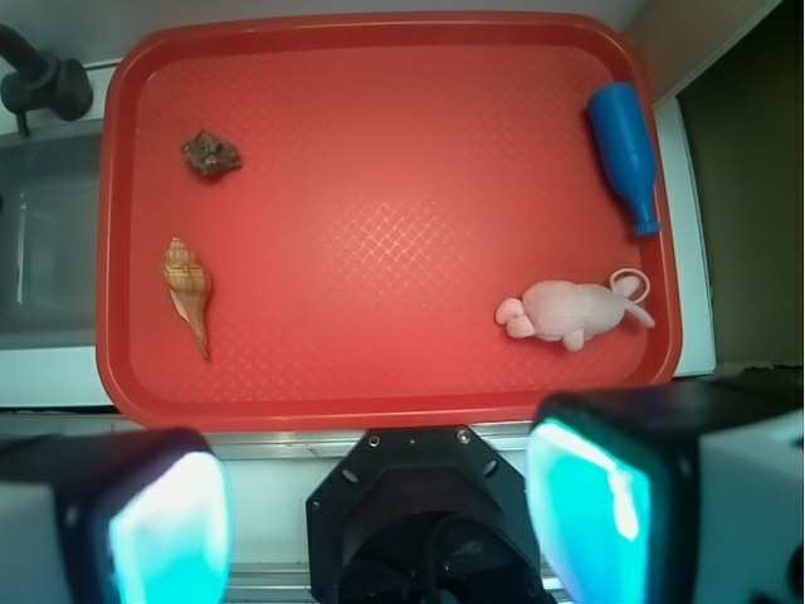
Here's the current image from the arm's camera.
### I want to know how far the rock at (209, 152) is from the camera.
About 27 centimeters

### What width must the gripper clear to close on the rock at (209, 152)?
About 4 centimeters

